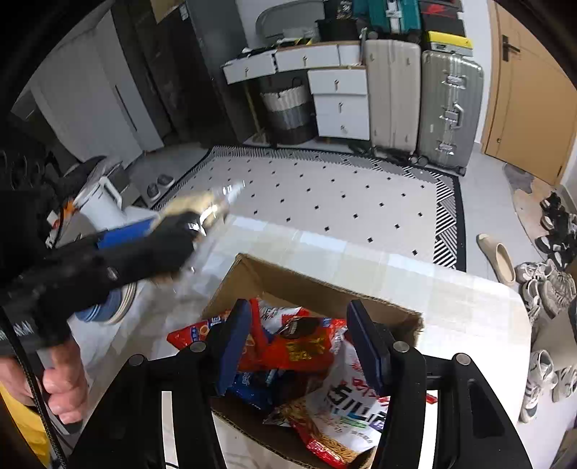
The estimated depth of point (309, 113) from the camera is 1473 millimetres.
Seen from the camera, point (364, 82) lies at a depth of 997 millimetres.
For point (323, 221) versus point (333, 170), closer to the camera is point (323, 221).
The z-distance from the camera to point (455, 134) is 963 millimetres.
distance from point (455, 134) to point (364, 82) is roughly 641 millimetres
distance from point (297, 162) to point (333, 170) is roughly 284 millimetres
The camera sees point (427, 104) at a depth of 913 millimetres.
The depth of point (297, 162) is 1476 millimetres.
